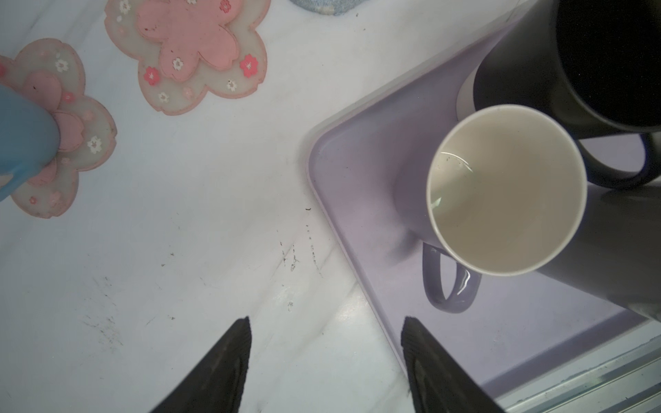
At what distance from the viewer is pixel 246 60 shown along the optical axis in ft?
0.696

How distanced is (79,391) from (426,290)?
1.123 feet

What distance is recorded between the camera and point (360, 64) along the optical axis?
212mm

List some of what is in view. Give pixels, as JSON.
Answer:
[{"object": "purple-grey mug", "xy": [506, 190]}]

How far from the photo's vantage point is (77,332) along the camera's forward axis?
0.226 meters

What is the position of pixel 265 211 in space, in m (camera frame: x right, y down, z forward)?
(-0.058, 0.010, 0.218)

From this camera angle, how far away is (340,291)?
0.218 metres

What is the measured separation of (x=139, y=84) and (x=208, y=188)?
0.110 meters

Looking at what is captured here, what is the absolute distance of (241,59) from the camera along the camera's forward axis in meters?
0.213

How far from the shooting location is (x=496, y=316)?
21.4cm

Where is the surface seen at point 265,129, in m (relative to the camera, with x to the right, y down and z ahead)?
(-0.058, -0.062, 0.216)

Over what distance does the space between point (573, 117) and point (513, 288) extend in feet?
0.519

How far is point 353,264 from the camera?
211 mm

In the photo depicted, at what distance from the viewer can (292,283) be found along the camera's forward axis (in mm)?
219

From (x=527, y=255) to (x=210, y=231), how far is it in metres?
0.242
